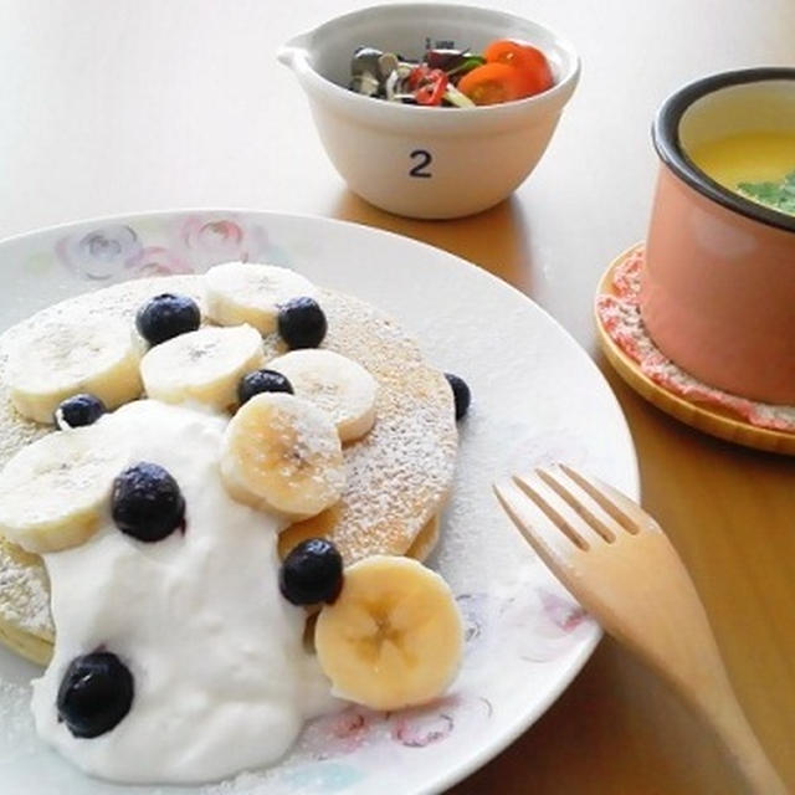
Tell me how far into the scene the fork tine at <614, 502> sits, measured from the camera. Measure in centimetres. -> approximately 40.5 centimeters
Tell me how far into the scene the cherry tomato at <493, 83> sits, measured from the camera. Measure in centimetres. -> approximately 53.5 centimeters
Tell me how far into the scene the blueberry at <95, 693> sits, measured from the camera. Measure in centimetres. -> approximately 36.6 centimeters
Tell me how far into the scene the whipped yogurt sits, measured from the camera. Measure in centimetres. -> approximately 37.9 centimeters
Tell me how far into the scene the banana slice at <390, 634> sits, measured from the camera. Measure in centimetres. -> approximately 38.0 centimeters
